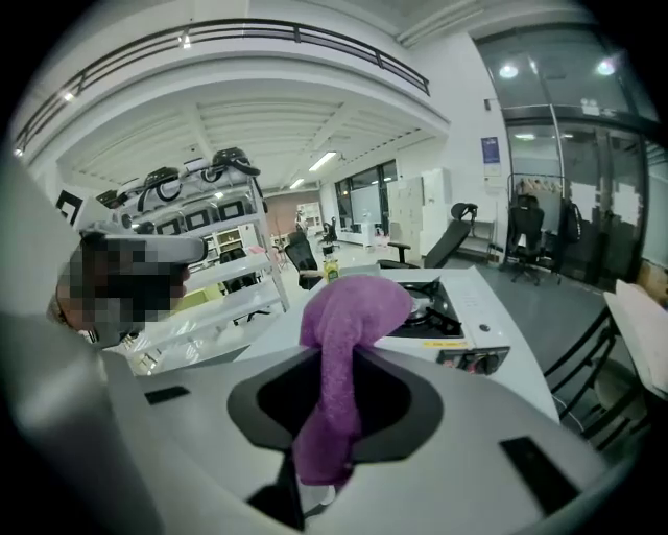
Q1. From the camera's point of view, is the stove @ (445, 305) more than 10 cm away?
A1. Yes.

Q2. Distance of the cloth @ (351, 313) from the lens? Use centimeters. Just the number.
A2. 10.2

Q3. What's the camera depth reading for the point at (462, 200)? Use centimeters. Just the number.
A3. 233.1

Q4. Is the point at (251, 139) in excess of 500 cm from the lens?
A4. No.

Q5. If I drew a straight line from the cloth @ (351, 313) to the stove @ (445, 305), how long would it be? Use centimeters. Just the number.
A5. 32.5

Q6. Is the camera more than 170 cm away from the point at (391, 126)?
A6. Yes.

